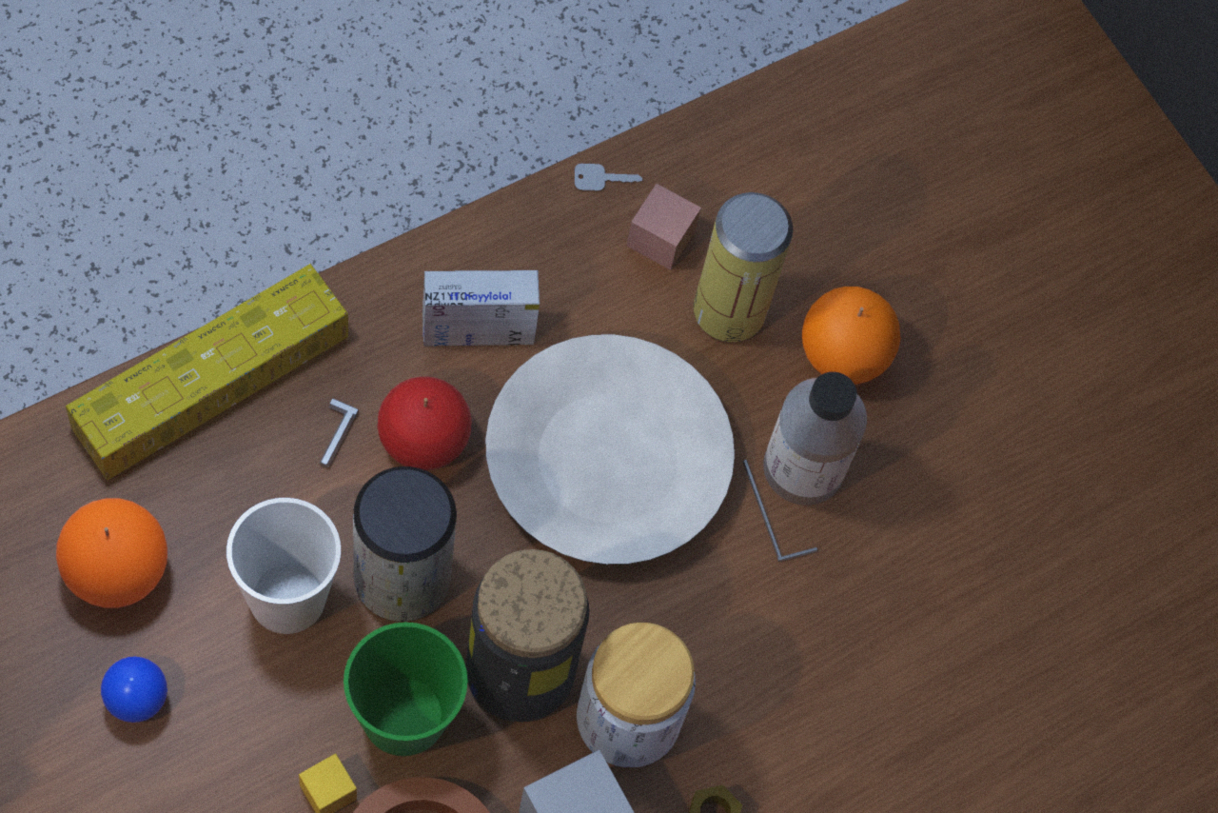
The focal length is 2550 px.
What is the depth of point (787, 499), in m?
1.788
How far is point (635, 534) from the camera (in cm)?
175.8
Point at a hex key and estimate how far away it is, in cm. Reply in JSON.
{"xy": [767, 522], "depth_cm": 177.9}
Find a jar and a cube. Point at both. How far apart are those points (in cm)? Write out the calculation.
Jar: pixel (526, 635), depth ~ 158.0 cm
Cube: pixel (327, 785), depth ~ 164.9 cm
Gap in the image plane ~ 16.7 cm
Depth gap = 164.9 - 158.0 = 6.9 cm
Straight-line distance = sqrt(gap in the image plane**2 + depth gap**2) = sqrt(16.7**2 + 6.9**2) = 18.1 cm
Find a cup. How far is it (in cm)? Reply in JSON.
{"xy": [404, 686], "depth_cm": 170.5}
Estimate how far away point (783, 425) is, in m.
1.717
